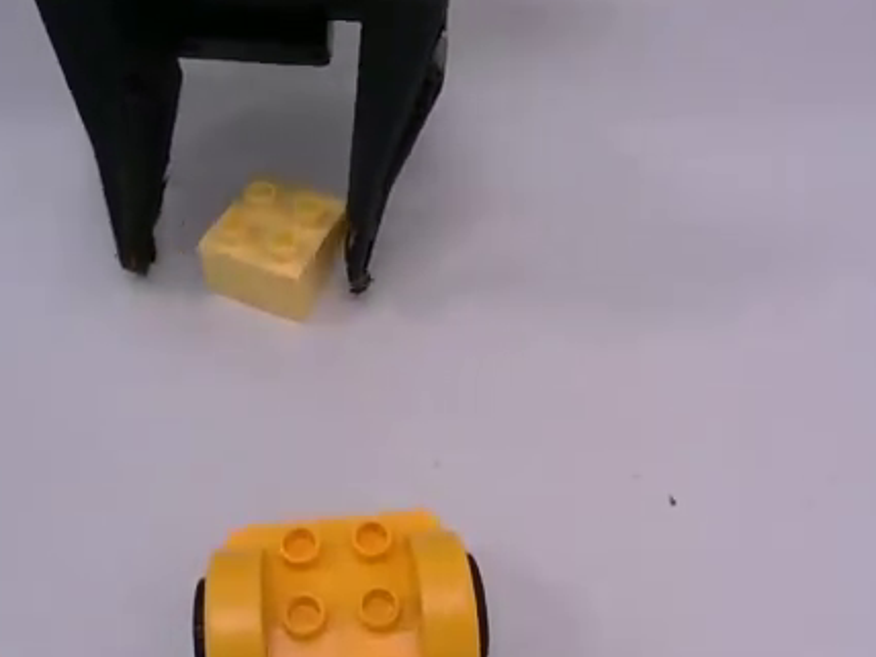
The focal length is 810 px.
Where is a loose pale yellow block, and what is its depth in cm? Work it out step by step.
Pixel: (273, 250)
Edges: (246, 304), (294, 184)
Span in pixels = sqrt((294 - 246)^2 + (304 - 184)^2) = 129 px
Actual span: about 4.0 cm
Distance = focal length * actual span / span in pixels = 810 * 4.0 / 129 = 25.1 cm
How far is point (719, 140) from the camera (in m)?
0.30
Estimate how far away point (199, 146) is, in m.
0.28
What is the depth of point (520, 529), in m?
0.21
